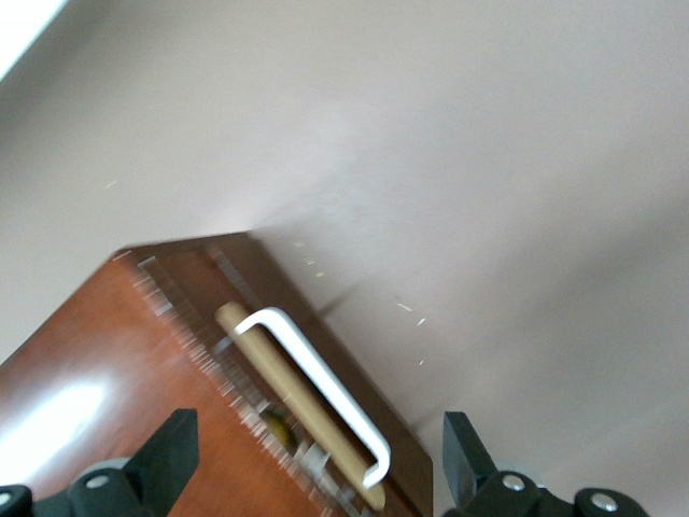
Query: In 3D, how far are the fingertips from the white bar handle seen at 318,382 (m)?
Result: I estimate 0.159 metres.
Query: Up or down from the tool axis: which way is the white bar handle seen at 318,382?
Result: Shift down.
